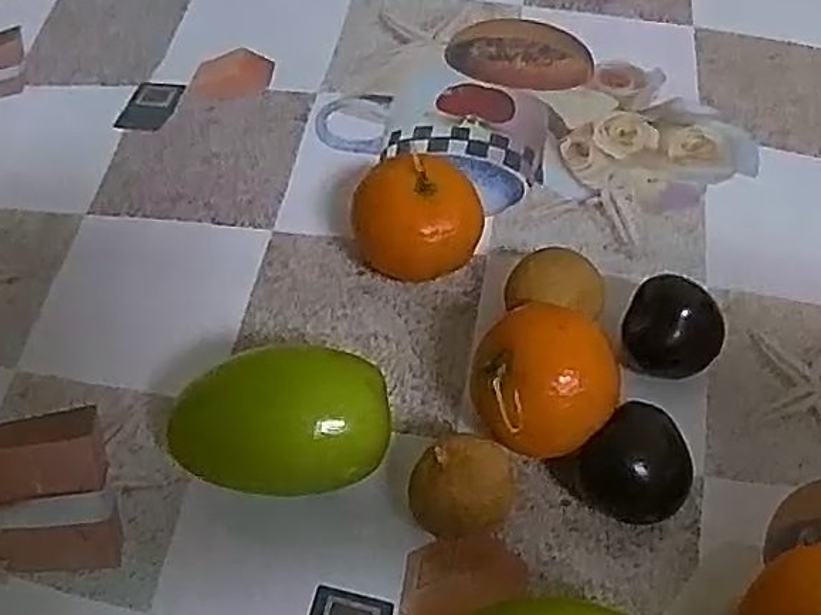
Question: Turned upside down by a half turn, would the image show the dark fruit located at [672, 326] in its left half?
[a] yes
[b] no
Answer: [a] yes

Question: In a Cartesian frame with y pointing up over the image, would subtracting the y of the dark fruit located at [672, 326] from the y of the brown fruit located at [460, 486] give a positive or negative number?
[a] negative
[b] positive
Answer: [a] negative

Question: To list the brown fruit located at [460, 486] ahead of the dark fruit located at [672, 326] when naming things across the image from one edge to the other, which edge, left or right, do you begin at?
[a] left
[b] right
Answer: [a] left

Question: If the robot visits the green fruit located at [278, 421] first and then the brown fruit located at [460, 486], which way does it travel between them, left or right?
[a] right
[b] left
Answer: [a] right

